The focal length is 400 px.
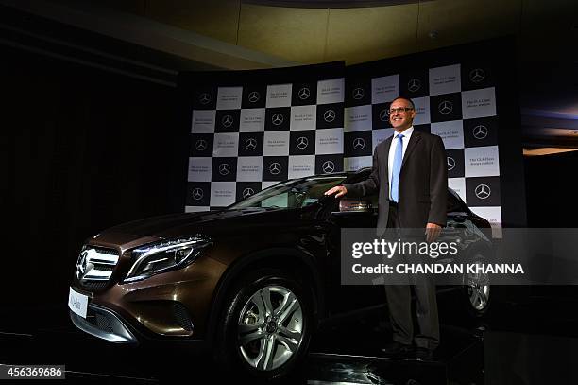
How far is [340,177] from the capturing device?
283cm

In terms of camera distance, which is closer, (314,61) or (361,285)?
(361,285)

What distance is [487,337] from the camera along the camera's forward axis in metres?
2.74

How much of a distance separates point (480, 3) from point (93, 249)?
4283 mm

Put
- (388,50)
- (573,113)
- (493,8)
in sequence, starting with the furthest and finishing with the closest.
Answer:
(573,113)
(388,50)
(493,8)

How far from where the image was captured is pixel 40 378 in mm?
1976

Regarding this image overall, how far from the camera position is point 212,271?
184cm

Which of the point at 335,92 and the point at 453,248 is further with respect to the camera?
the point at 335,92

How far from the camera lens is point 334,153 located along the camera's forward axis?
177 inches

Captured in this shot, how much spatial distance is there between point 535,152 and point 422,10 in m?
7.18

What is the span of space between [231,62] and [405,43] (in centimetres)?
221

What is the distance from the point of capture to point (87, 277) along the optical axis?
79.8 inches

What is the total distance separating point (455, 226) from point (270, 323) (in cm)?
172

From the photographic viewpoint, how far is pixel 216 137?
488 centimetres

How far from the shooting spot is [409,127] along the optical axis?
251 cm

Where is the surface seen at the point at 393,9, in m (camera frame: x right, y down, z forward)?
(1.12, -1.95, 4.28)

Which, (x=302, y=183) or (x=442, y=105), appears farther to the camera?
(x=442, y=105)

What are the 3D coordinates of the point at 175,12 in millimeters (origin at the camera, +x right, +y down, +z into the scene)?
(-1271, -2003, 4465)

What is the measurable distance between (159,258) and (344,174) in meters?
1.48

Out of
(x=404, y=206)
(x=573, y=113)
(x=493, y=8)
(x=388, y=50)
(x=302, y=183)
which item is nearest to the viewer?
(x=404, y=206)

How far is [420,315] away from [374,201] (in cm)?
82

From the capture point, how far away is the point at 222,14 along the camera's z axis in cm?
449

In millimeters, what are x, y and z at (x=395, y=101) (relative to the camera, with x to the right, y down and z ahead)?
(663, -566, 2496)
